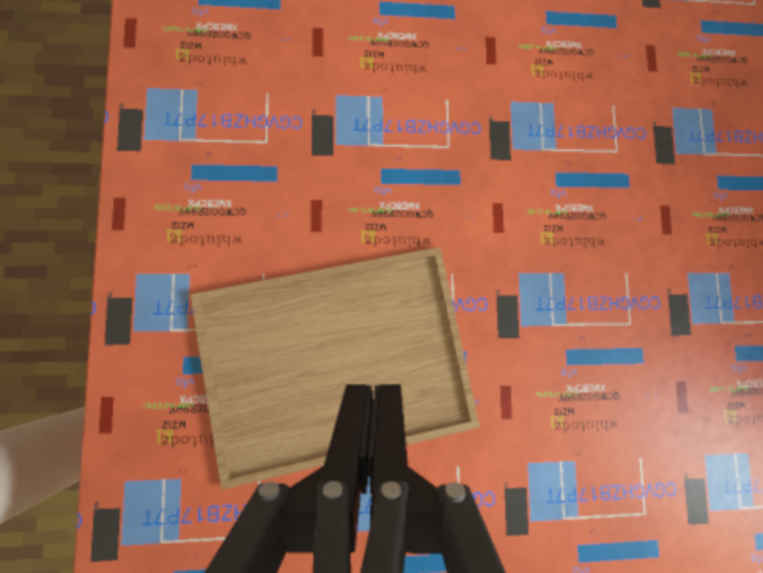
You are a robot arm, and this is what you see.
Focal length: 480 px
Q: how much sideways and how much vertical for the gripper to target the spot at pixel column 479, row 491
Answer in centimetres.
A: Right 7.8 centimetres and down 24.9 centimetres.
Q: The spot at pixel column 485, row 71: lateral and vertical shift needed to align the TCP in centimetres?
A: Right 9.1 centimetres and up 9.6 centimetres.
Q: Left or right: where is the tray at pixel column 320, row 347 relative to the jaws?
A: Left.
Q: Which way must you shift to be aligned with the spot at pixel column 279, row 202: left or right?
A: Left.
